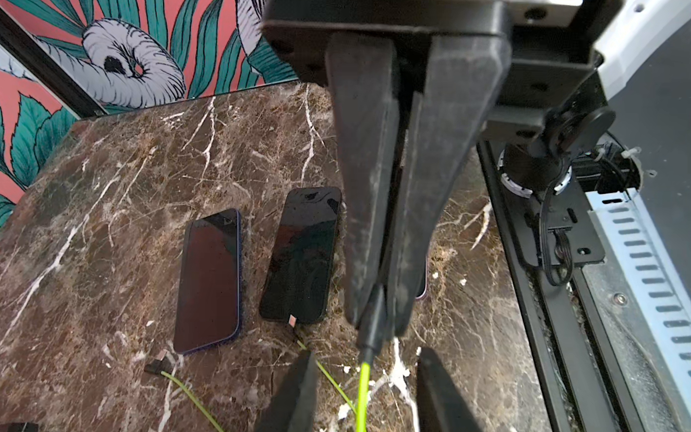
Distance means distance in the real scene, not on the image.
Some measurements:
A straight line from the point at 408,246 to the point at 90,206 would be 0.580 m long.
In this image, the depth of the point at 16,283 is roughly 0.475 m.
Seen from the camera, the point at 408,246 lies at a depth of 0.090 m.
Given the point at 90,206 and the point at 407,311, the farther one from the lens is the point at 90,206.
